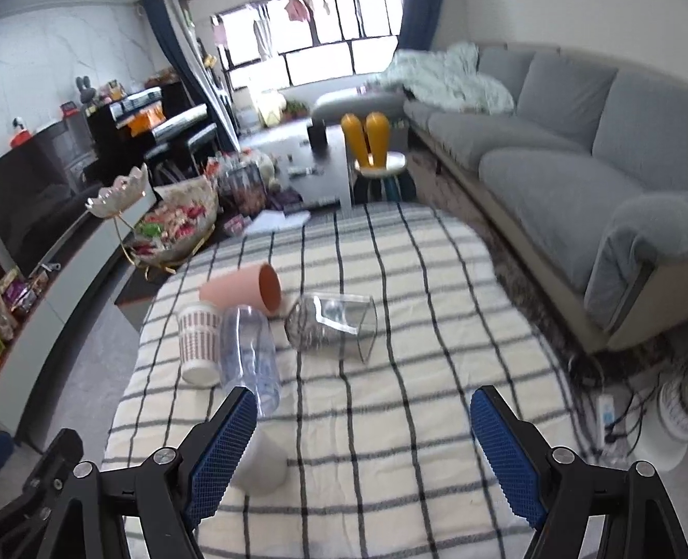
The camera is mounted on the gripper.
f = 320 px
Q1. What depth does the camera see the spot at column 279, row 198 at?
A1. 91.9 centimeters

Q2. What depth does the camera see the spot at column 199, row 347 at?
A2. 34.4 centimeters

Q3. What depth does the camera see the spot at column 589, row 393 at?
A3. 64.1 centimeters

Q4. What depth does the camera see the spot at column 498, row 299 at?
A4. 38.0 centimeters

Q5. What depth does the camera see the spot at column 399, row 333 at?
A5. 37.1 centimeters

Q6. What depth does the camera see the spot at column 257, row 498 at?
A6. 24.4 centimeters

